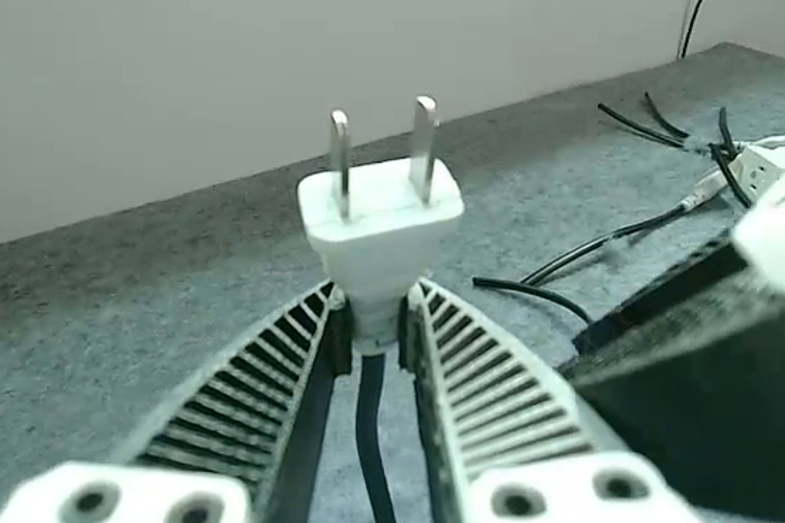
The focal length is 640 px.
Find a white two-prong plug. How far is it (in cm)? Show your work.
Pixel: (376, 220)
Edge pixels: (312, 244), (462, 202)
Size in pixels = √((462 - 312)² + (244 - 202)²) = 156 px
Actual size ≈ 2.5 cm
Depth = focal length × actual size / size in pixels = 640 × 2.5 / 156 = 10.3 cm
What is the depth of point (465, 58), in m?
0.518
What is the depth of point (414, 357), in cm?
11.3
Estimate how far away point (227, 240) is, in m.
0.387
